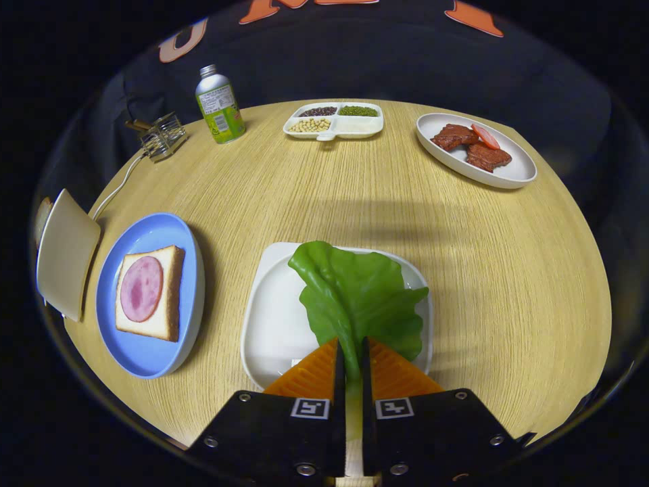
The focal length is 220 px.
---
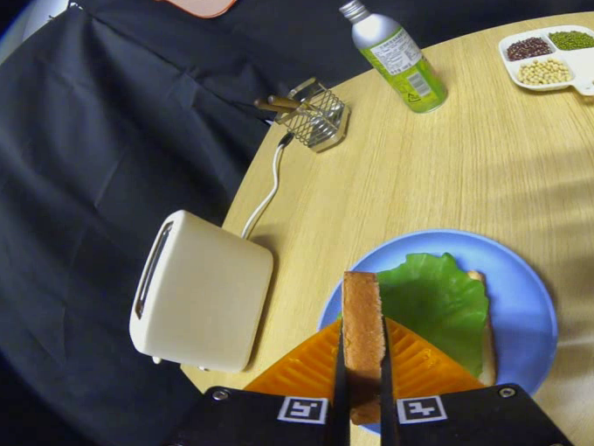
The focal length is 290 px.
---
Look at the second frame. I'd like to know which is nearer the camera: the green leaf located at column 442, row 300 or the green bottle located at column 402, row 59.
the green leaf
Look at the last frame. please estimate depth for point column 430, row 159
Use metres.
~0.292 m
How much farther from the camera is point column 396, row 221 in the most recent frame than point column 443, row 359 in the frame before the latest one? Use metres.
0.163 m
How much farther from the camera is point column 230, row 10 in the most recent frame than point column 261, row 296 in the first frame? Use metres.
0.380 m
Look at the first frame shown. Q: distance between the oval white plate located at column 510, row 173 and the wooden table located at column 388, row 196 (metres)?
~0.206 m
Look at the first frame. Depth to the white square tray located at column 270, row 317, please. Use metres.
~0.167 m
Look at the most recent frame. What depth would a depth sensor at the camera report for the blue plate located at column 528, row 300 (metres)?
~0.139 m
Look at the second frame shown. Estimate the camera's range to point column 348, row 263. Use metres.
~0.317 m
